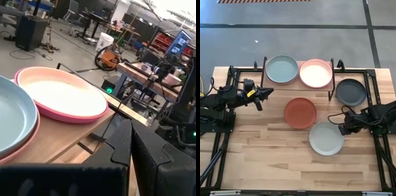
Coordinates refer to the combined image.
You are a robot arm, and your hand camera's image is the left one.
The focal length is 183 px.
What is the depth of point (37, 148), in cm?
25.3
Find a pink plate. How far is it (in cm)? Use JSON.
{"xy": [63, 95], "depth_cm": 39.7}
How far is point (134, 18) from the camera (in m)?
4.981
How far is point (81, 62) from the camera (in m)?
4.002
